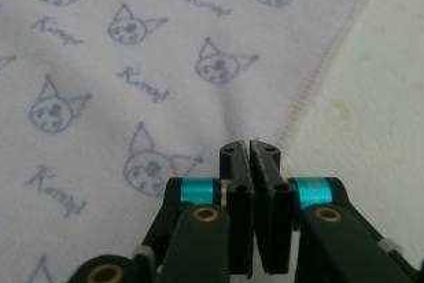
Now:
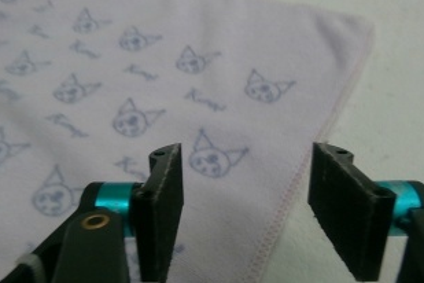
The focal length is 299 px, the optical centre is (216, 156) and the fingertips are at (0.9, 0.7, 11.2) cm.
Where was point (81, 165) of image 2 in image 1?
[78, 76]
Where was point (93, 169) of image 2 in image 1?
[93, 80]
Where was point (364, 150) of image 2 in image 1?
[393, 78]
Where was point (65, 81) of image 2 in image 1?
out of view
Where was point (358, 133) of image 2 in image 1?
[387, 58]
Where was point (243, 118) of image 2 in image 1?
[252, 25]
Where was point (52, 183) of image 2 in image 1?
[47, 96]
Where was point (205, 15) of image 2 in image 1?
out of view
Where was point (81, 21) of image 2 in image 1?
out of view
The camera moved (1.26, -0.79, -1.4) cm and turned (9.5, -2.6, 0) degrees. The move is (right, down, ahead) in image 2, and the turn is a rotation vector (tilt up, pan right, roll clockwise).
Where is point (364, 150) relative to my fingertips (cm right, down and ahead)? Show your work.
In image 1: (393, 78)
Lens distortion: small
With the camera's turn undone = (393, 78) rotated by (-9.5, 2.6, 0) degrees = (406, 128)
Parallax in x = 406 - 364 = 42 px
Pixels from centre = 406 - 216 = 190 px
Depth = (focal length * move right - pixels from centre * move ahead) / parallax = (299 * 1.26 - 190 * (-1.4)) / 42 = (376.74 - (-266)) / 42 = 642.74 / 42 = 15.3 cm
Right of the camera = (x - centre x) * depth / focal length = (364 - 216) * 15.3 / 299 = 7.6 cm
Down from the camera = (y - centre y) * depth / focal length = (150 - 156) * 15.3 / 299 = -0.3 cm
From the fingertips = (right, down, depth) - fingertips = (7.6, -0.3, 15.3) - (0.9, 0.7, 11.2) = (6.7, -1.0, 4.1) cm
Would closing now pinch that exact spot? no
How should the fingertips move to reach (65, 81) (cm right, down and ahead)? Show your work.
In image 1: out of view, so can't triangulate
Depth by eye ~ 19.7 cm
Right of the camera = (x - centre x) * depth / focal length = (65 - 216) * 19.7 / 299 = -9.9 cm
Down from the camera = (y - centre y) * depth / focal length = (81 - 156) * 19.7 / 299 = -4.9 cm
From the fingertips = (right, down, depth) - fingertips = (-9.9, -4.9, 19.7) - (0.9, 0.7, 11.2) = (-10.8, -5.6, 8.5) cm
Would closing now pinch that exact spot? no
